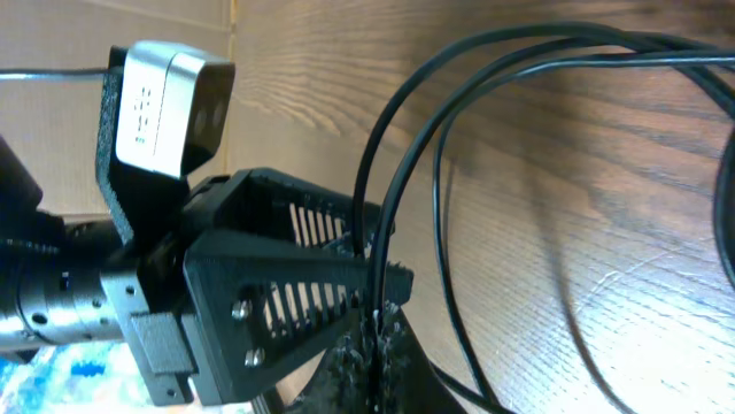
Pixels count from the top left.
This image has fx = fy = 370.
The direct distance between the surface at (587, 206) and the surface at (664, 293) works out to 0.04 meters.
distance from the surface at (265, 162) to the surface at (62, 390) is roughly 0.74 meters
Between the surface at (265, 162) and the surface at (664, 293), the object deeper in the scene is the surface at (265, 162).
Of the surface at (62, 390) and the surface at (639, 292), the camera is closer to the surface at (639, 292).
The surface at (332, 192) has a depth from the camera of 0.20 meters.
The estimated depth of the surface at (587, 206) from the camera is 0.16 meters.
